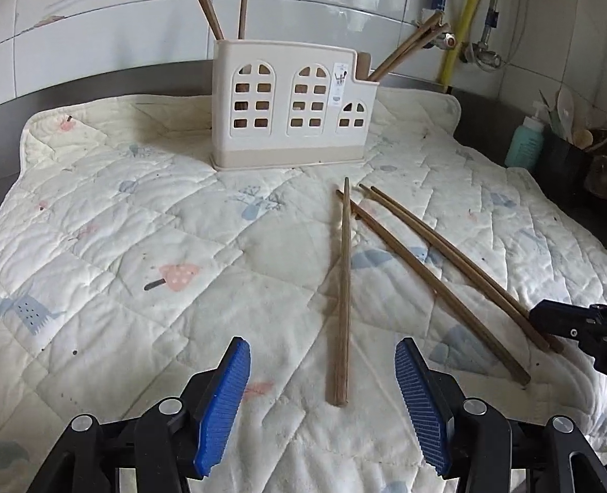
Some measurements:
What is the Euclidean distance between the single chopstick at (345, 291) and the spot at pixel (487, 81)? roughly 68.9cm
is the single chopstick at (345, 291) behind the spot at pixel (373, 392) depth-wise yes
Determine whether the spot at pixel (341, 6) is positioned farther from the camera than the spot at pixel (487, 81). no
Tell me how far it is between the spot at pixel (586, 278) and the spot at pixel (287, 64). roughly 38.9cm
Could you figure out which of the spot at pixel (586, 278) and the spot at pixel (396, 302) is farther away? the spot at pixel (586, 278)
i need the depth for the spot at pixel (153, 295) roughly 18.0cm
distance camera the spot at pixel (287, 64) roughly 28.6cm
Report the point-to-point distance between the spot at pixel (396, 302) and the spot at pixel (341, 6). roughly 48.6cm
